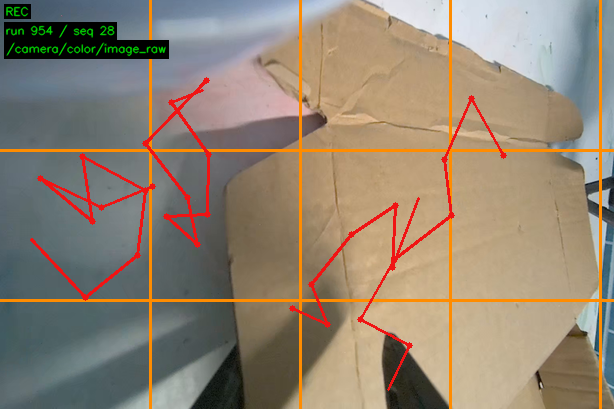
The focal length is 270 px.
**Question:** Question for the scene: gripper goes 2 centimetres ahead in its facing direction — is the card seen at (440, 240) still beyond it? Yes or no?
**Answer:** yes

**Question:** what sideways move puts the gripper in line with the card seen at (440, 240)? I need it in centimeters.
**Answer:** Around 7 centimetres to the right.

